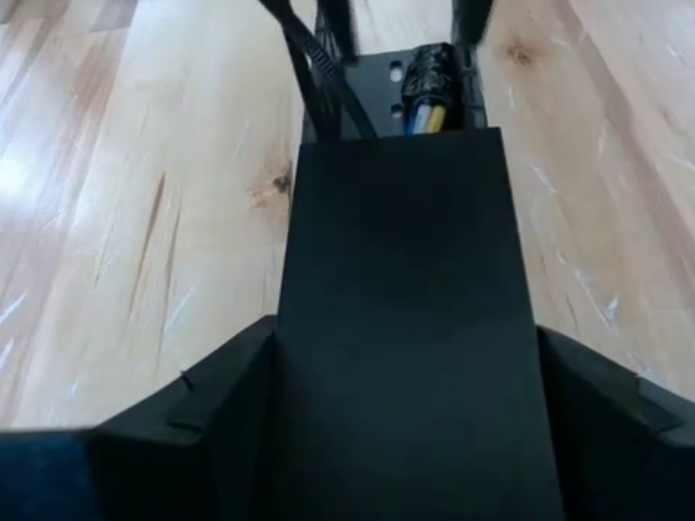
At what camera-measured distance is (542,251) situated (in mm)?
143

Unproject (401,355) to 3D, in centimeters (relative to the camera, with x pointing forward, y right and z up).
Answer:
(8.2, 0.9, -1.6)

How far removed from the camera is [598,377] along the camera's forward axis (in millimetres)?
74

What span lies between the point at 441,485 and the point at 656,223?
117 millimetres

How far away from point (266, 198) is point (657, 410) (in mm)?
133

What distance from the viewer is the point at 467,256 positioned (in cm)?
9.0

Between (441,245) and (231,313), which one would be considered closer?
(441,245)

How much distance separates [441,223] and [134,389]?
10.0 centimetres

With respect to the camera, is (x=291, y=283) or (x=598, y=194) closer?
(x=291, y=283)

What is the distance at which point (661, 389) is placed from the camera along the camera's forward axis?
0.072 meters

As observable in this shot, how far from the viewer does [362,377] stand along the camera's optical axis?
8.1 centimetres

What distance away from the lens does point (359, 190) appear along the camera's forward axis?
0.335 feet

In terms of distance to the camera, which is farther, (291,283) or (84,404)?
(84,404)

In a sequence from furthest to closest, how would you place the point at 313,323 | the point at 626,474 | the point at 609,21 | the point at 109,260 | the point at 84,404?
1. the point at 609,21
2. the point at 109,260
3. the point at 84,404
4. the point at 313,323
5. the point at 626,474

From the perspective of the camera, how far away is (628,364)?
122 millimetres

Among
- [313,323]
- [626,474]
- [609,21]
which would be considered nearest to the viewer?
[626,474]

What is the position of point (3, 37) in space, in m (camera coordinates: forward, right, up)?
(0.248, -0.179, 0.116)

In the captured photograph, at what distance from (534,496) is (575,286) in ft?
0.264

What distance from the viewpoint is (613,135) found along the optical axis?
16.3 centimetres

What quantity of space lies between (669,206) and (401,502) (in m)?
0.131

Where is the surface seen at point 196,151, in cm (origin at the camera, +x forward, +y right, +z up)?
(18.5, -5.9, 4.2)

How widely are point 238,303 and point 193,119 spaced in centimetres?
9.1

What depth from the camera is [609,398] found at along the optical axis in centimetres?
6.8
